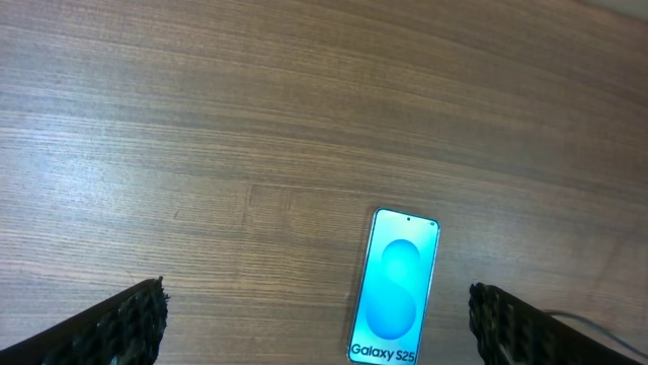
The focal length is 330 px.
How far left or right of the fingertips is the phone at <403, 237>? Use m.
0.077 m right
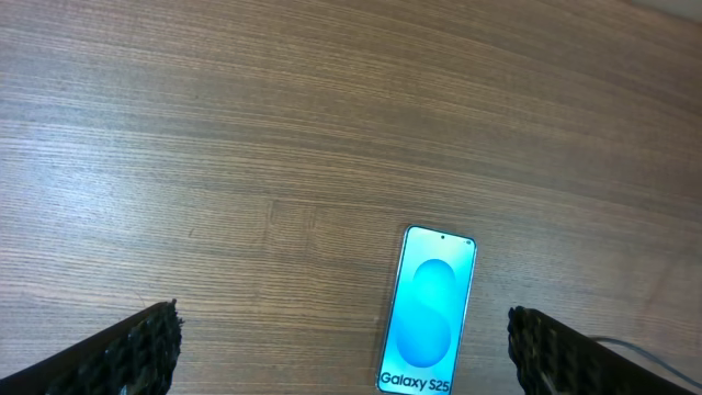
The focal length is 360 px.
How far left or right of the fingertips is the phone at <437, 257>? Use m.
0.077 m right
